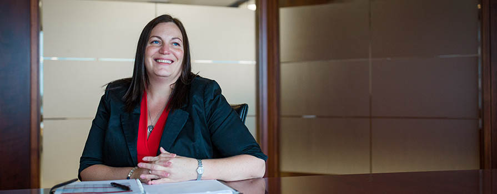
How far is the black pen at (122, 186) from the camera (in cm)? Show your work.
Opposite edges: (110, 183), (130, 189)
Real size across the view ≈ 6.1 cm
Size in pixels = √((130 − 110)² + (189 − 183)²) = 21 px
Focal length ≈ 440 px
Distance from the camera = focal length × real size / size in pixels = 440 × 6.1 / 21 = 127.8 cm
